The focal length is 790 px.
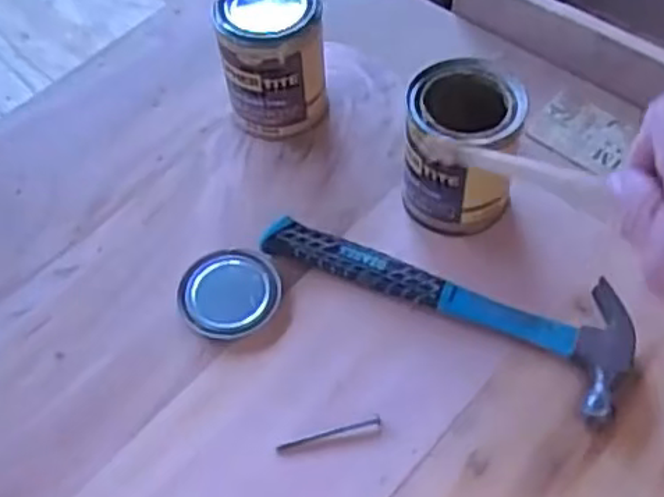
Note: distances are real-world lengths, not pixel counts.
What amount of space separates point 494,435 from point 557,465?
0.04 meters

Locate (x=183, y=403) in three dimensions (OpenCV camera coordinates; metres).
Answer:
(-0.102, 0.106, 0.546)

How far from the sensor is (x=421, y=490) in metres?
0.51

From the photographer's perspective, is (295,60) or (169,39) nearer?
(295,60)

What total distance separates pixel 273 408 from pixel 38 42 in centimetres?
45.0

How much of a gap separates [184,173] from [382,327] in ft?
0.73

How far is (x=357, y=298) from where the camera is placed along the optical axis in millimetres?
581

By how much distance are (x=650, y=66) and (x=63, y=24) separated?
572mm

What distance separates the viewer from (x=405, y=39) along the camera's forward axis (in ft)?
2.83

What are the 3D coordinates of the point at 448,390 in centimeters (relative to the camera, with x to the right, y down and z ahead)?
(8.0, 9.7, 54.0)

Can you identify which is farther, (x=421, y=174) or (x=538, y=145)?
(x=538, y=145)

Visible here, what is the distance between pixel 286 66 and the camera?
61.6 cm

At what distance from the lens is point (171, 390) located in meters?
0.55

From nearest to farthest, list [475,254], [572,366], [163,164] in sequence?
[572,366] < [475,254] < [163,164]

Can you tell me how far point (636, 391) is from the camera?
536 mm

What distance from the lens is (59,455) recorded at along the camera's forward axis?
0.53 metres

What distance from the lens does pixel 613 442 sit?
0.52m

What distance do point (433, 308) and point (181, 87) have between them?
31.8cm

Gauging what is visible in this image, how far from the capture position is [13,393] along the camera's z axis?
0.56 metres

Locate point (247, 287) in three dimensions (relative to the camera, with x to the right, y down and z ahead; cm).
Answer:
(-6.3, 2.9, 59.0)

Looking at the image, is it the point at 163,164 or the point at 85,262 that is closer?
the point at 85,262

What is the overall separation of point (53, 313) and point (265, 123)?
226 mm

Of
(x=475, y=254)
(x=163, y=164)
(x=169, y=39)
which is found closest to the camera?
(x=475, y=254)
